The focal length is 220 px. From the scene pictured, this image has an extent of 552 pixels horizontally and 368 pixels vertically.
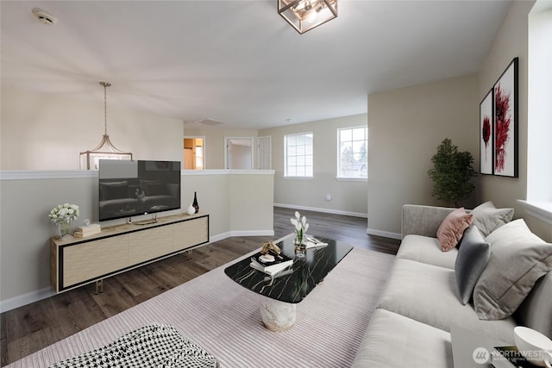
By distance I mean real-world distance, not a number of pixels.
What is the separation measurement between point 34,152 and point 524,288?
19.6 ft

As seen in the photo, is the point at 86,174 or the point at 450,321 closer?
the point at 450,321

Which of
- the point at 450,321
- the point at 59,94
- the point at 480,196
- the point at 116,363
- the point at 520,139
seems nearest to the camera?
the point at 116,363

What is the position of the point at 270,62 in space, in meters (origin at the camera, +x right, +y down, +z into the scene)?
(-0.07, -1.54, 2.78)

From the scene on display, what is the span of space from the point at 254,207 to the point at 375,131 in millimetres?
2575

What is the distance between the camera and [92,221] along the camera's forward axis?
2.41m

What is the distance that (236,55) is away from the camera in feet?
8.55

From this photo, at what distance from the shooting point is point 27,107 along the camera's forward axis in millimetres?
3617

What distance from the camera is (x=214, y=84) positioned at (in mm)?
3465

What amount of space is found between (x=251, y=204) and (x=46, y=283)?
260 centimetres

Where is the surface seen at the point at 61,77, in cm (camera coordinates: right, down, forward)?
(-304, -150, 310)

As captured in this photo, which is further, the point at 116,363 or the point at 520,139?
the point at 520,139

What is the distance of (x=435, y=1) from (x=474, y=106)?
2064 millimetres

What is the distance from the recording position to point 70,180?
225 cm

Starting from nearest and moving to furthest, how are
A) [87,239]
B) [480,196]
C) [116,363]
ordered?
[116,363]
[87,239]
[480,196]

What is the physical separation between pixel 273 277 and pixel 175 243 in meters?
1.74

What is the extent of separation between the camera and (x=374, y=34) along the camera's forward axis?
220 centimetres

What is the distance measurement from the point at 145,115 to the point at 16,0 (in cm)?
351

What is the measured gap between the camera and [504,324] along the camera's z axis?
41.6 inches

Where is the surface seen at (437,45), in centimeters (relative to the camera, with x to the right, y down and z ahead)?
(177, -152, 240)

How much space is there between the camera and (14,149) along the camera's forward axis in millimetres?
3521

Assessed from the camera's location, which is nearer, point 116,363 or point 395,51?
point 116,363

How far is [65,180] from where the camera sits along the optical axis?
2.22 meters
